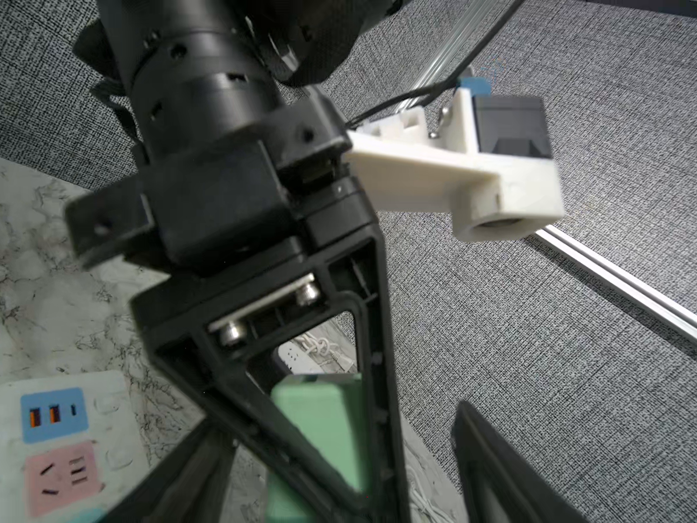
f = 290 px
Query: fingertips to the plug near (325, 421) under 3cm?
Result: Yes.
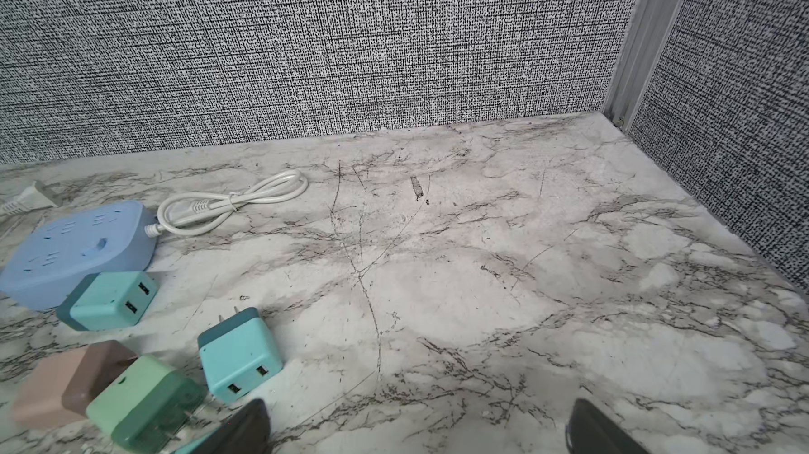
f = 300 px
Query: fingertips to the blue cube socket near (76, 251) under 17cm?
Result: No.
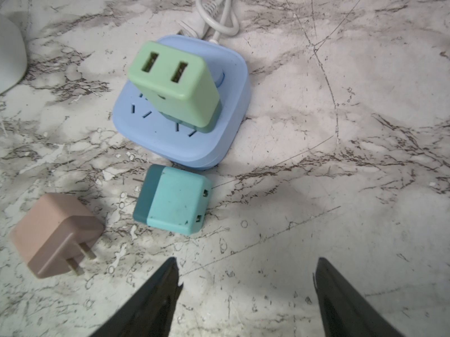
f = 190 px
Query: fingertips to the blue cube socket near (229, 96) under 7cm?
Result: No.
